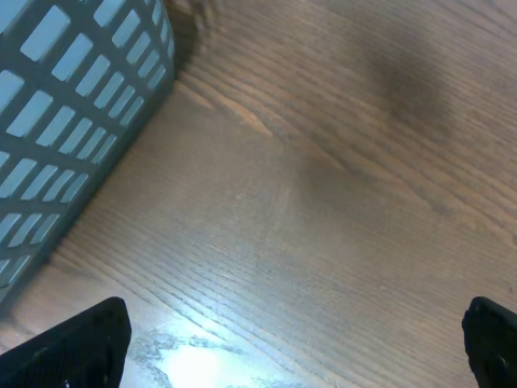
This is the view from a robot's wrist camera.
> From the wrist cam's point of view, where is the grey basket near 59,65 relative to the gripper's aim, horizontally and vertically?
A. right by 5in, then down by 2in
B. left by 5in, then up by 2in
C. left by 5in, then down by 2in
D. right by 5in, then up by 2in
B
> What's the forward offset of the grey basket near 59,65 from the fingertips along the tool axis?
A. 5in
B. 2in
A
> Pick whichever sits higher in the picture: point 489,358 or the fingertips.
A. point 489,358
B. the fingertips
B
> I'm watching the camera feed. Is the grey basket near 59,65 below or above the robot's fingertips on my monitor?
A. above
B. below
A
